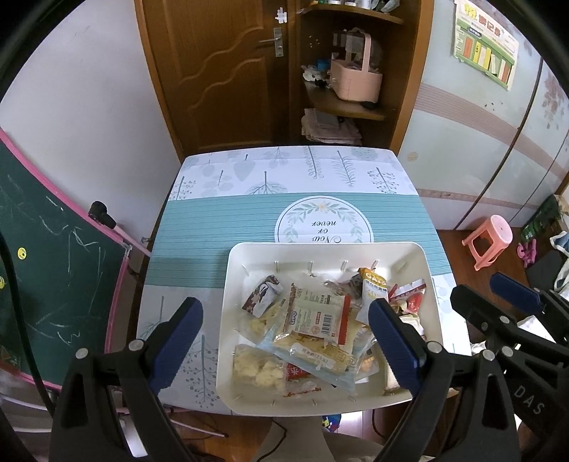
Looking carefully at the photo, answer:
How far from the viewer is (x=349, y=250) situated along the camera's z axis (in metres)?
0.335

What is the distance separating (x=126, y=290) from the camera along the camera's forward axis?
92.8cm

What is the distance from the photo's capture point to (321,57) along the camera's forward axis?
2.889 feet

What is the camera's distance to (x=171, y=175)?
1.394 m

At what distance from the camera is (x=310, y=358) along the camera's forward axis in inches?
9.64

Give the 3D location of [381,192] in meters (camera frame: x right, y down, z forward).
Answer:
(0.247, -0.123, 0.501)

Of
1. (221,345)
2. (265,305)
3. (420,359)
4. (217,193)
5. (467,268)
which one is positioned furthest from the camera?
(467,268)

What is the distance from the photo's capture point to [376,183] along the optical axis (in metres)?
0.518

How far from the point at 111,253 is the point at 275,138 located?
1255 millimetres

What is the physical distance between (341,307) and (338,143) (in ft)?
3.122

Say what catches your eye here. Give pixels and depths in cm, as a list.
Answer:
- white tray (322, 249): 33.5 cm
- bench (221, 220): 46.4 cm

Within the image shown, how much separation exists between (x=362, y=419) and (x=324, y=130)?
140.0 centimetres

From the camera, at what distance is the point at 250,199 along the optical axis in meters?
0.494

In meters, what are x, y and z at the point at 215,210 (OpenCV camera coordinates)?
(-0.154, -0.070, 0.481)

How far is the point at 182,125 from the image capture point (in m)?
1.255

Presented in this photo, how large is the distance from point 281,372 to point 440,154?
1.017 meters

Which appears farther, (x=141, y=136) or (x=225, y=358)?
(x=141, y=136)

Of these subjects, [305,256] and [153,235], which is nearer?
[305,256]
